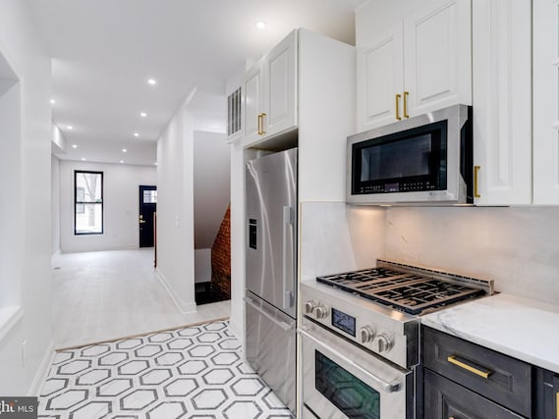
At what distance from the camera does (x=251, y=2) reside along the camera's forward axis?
2.07 m

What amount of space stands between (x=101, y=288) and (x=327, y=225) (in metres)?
4.76

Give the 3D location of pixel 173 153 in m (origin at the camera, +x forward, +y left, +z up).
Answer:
(4.77, 1.62, 0.85)

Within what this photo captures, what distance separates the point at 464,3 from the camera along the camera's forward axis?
1414mm

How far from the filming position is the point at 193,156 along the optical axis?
4.16m

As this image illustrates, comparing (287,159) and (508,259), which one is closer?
(508,259)

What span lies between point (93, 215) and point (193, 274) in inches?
275

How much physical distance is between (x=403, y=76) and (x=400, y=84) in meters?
0.05

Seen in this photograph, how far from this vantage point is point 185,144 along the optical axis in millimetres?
4069

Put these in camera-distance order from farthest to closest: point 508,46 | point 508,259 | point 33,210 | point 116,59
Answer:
point 116,59, point 33,210, point 508,259, point 508,46

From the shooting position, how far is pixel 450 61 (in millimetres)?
1464

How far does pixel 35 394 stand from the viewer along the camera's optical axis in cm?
218

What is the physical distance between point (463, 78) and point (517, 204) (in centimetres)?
62

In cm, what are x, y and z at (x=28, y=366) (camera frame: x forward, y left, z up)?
(206, 164, -103)

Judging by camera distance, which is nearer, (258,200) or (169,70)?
(258,200)

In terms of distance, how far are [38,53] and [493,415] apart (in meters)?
3.44

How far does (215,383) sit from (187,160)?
2687 millimetres

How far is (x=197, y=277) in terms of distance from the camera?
5925mm

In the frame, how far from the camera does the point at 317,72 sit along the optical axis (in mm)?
1889

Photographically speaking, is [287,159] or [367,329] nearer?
[367,329]

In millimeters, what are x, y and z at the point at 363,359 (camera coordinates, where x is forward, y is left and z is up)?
(1454, -397, -706)

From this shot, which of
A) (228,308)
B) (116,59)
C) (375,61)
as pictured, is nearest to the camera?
(375,61)

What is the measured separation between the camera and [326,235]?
1.93 metres
